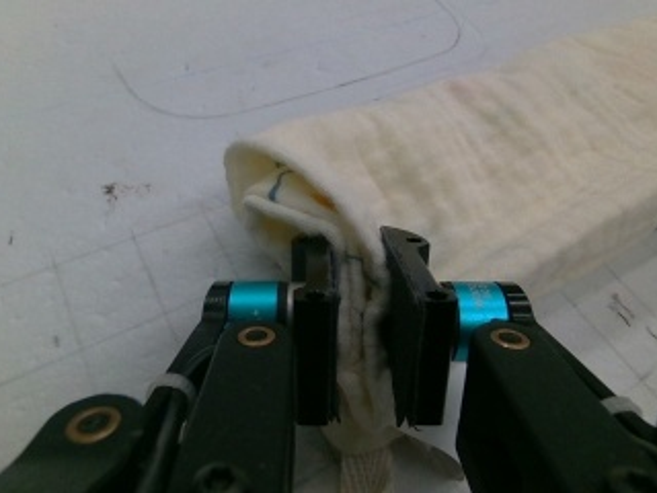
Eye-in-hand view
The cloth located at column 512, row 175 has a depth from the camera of 0.115m.
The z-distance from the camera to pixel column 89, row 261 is 0.111m.
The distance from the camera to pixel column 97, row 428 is 0.054m.
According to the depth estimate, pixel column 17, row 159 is 0.125m from the camera.
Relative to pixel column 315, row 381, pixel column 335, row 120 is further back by 0.027m.
